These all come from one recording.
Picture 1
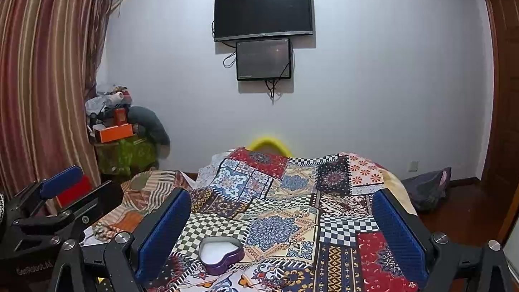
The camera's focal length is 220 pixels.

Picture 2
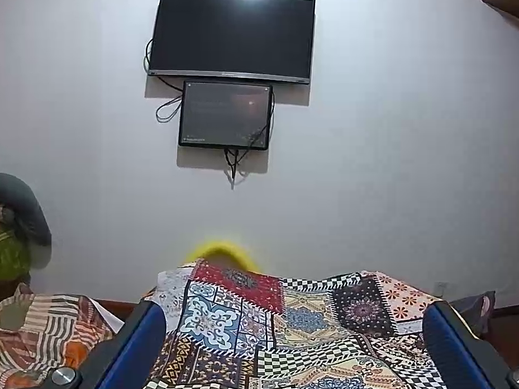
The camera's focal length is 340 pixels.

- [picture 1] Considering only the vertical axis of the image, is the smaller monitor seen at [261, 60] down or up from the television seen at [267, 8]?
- down
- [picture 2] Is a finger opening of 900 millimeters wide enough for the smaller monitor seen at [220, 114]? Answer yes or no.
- yes
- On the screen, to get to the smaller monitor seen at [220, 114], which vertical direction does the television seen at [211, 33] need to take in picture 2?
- down
